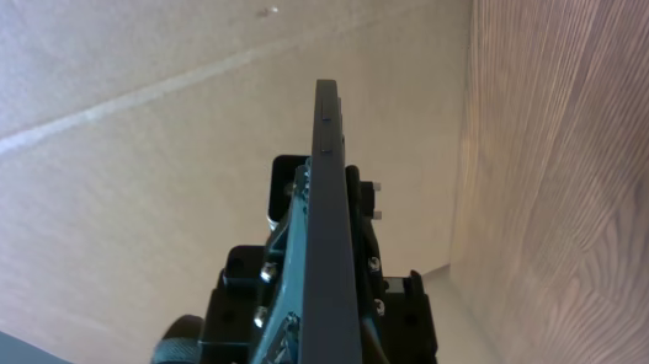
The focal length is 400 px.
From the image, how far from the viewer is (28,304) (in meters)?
0.573

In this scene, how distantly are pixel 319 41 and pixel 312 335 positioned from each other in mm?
411

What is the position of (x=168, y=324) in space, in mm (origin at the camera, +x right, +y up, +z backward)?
(-283, -258, -726)

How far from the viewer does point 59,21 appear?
0.348 metres

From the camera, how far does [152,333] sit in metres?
0.730

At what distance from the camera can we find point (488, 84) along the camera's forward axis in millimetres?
495

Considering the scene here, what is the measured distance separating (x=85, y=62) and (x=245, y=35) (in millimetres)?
149

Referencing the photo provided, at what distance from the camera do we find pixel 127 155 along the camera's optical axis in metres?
0.460

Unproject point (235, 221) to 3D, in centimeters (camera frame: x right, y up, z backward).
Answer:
(-13.0, -6.0, -59.7)

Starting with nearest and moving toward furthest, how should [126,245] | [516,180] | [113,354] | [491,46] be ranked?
[491,46], [516,180], [126,245], [113,354]

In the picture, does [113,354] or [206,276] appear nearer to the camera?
[206,276]

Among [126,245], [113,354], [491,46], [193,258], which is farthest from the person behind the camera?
[113,354]

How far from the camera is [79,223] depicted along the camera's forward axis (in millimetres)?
502

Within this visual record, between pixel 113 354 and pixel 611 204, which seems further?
pixel 113 354

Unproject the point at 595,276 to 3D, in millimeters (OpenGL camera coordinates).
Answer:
(308, -107, -437)

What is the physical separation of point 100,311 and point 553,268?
67.6cm

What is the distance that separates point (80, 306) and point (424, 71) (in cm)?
60.8

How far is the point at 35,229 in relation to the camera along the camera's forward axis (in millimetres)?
487

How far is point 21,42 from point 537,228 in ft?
1.937

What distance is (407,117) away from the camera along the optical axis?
0.562 m

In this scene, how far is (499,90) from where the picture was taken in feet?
1.566

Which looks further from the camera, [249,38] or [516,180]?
[516,180]

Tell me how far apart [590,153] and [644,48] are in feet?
0.379
